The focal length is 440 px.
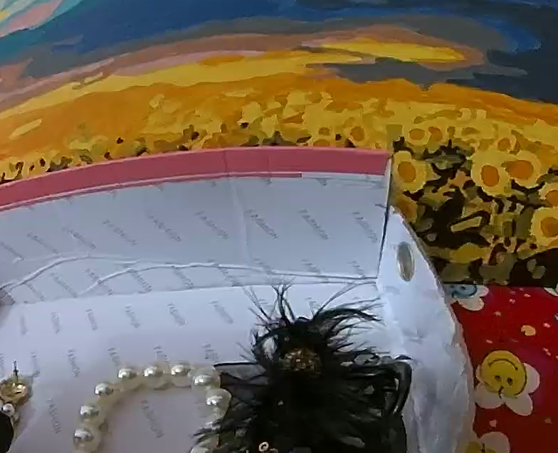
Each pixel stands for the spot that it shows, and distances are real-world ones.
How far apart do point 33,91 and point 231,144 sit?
0.386ft

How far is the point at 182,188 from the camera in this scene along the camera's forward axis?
218 mm

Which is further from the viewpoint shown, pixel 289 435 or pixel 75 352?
pixel 75 352

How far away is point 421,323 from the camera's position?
0.18 m

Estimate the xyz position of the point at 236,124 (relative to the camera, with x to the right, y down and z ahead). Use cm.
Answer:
(-2.1, -5.3, 22.2)

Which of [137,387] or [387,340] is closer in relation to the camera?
[137,387]

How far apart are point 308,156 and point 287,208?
33 millimetres

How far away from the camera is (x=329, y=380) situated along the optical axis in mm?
149

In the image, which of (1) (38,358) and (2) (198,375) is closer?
(2) (198,375)

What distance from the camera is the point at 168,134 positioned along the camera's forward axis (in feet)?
0.74

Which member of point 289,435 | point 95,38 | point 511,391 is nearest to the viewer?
point 289,435

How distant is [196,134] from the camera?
0.739 feet

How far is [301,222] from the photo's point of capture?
0.23 meters

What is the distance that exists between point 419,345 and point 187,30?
0.609 feet

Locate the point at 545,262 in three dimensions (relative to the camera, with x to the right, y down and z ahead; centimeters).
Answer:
(17.0, 1.2, 24.4)

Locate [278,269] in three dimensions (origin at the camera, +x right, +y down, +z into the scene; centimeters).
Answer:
(0.0, 2.4, 24.8)

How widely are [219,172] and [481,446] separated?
175mm

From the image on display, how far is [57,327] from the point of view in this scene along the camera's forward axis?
0.24m

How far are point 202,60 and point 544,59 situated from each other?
0.18 meters

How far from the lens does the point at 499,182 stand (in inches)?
8.88

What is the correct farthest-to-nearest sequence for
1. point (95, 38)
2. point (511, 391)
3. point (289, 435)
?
point (95, 38) > point (511, 391) > point (289, 435)

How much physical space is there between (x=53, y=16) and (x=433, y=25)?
0.625 feet

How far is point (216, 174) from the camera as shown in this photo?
8.35 inches
